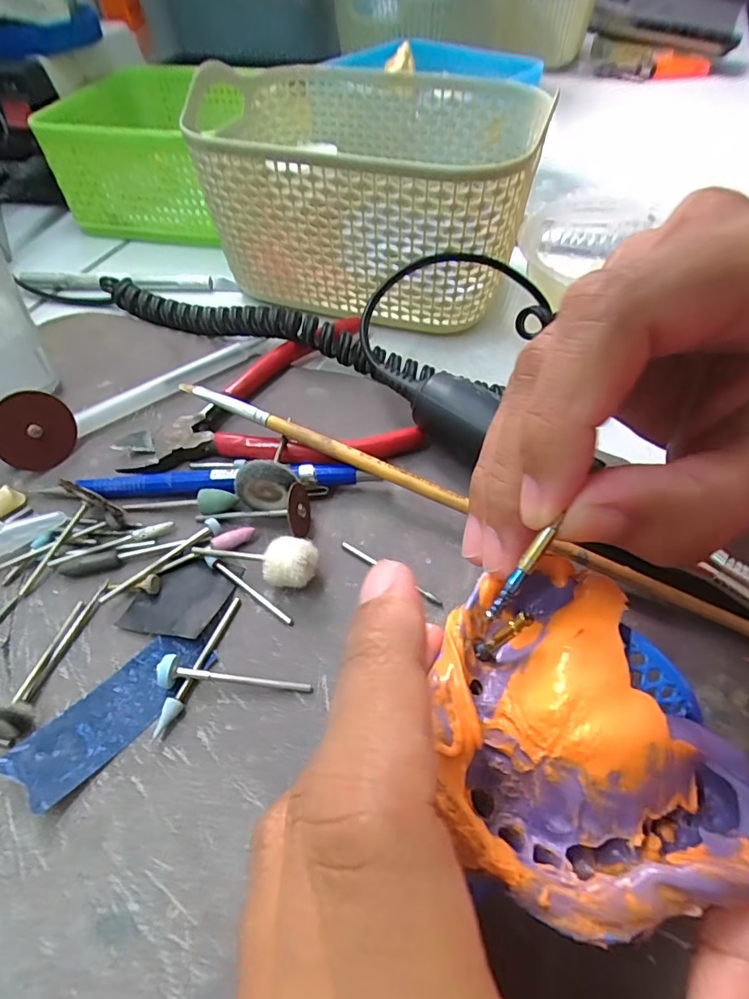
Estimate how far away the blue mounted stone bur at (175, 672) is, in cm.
15.9
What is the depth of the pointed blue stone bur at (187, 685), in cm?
16.4
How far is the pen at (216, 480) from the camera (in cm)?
20.3
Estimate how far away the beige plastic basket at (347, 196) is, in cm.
27.5
